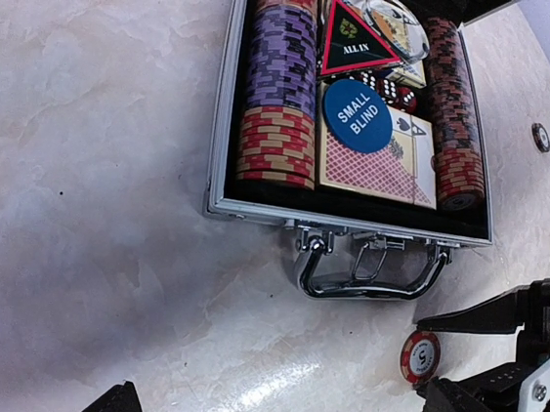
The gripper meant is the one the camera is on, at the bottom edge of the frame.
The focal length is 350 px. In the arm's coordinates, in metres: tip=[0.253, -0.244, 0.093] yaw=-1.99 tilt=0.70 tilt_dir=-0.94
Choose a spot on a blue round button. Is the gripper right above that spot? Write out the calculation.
Blue round button: pixel (357, 114)
Spot straight below the gripper: (216, 353)
Error right in the picture ≈ 0.075 m
Error up in the picture ≈ 0.132 m
Picture right, in the arm's axes = (cos(yaw), sin(yaw)) = (cos(-1.99), sin(-1.99)) = (-0.407, -0.913)
Picture up, in the arm's axes = (-sin(yaw), cos(yaw)) = (0.913, -0.407)
Move = error right · picture right + error up · picture up = 0.075 · (-0.407, -0.913) + 0.132 · (0.913, -0.407) = (0.090, -0.122) m
New position = tip + move = (0.253, -0.244) + (0.090, -0.122) = (0.343, -0.366) m
Distance to move = √(0.090² + (-0.122)²) = 0.152 m
Lined up (within 0.02 m)? 0.152 ≥ 0.02, so no
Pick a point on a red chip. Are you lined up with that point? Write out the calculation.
Red chip: pixel (419, 358)
Spot straight below the gripper: (216, 353)
Error right in the picture ≈ 0.146 m
Error up in the picture ≈ -0.024 m
Picture right, in the arm's axes = (cos(yaw), sin(yaw)) = (cos(-1.99), sin(-1.99)) = (-0.407, -0.913)
Picture up, in the arm's axes = (-sin(yaw), cos(yaw)) = (0.913, -0.407)
Move = error right · picture right + error up · picture up = 0.146 · (-0.407, -0.913) + (-0.024) · (0.913, -0.407) = (-0.081, -0.124) m
New position = tip + move = (0.253, -0.244) + (-0.081, -0.124) = (0.172, -0.368) m
Distance to move = √((-0.081)² + (-0.124)²) = 0.148 m
Lined up (within 0.02 m)? 0.148 ≥ 0.02, so no
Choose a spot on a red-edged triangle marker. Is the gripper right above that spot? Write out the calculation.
Red-edged triangle marker: pixel (355, 46)
Spot straight below the gripper: (216, 353)
Error right in the picture ≈ 0.074 m
Error up in the picture ≈ 0.176 m
Picture right, in the arm's axes = (cos(yaw), sin(yaw)) = (cos(-1.99), sin(-1.99)) = (-0.407, -0.913)
Picture up, in the arm's axes = (-sin(yaw), cos(yaw)) = (0.913, -0.407)
Move = error right · picture right + error up · picture up = 0.074 · (-0.407, -0.913) + 0.176 · (0.913, -0.407) = (0.131, -0.139) m
New position = tip + move = (0.253, -0.244) + (0.131, -0.139) = (0.384, -0.383) m
Distance to move = √(0.131² + (-0.139)²) = 0.191 m
Lined up (within 0.02 m)? 0.191 ≥ 0.02, so no
